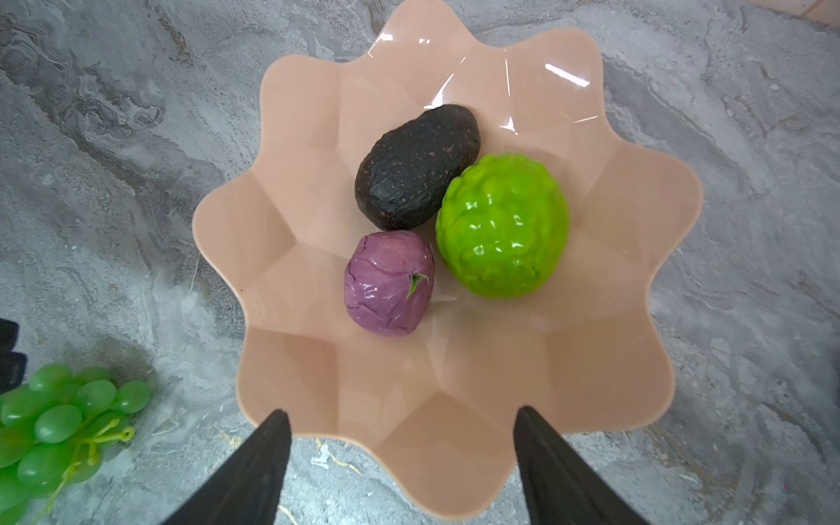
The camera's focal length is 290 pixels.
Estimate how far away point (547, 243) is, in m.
0.141
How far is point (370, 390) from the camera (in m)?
0.162
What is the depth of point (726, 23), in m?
0.238
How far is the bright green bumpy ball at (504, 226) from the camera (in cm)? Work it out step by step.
True span ≈ 6.5 cm
Edges: (442, 201), (562, 249)
Apparent span = √((562 - 442)² + (249 - 201)²) = 129 px
Depth = focal length × true span / apparent span = 290 × 6.5 / 129 = 14.6 cm
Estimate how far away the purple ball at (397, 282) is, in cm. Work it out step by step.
True span ≈ 4.8 cm
Edges: (344, 281), (433, 284)
Apparent span = √((433 - 344)² + (284 - 281)²) = 89 px
Depth = focal length × true span / apparent span = 290 × 4.8 / 89 = 15.6 cm
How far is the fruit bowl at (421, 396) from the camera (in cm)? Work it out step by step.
True span ≈ 23.5 cm
Edges: (241, 359), (641, 147)
Apparent span = √((641 - 241)² + (359 - 147)²) = 453 px
Depth = focal length × true span / apparent span = 290 × 23.5 / 453 = 15.0 cm
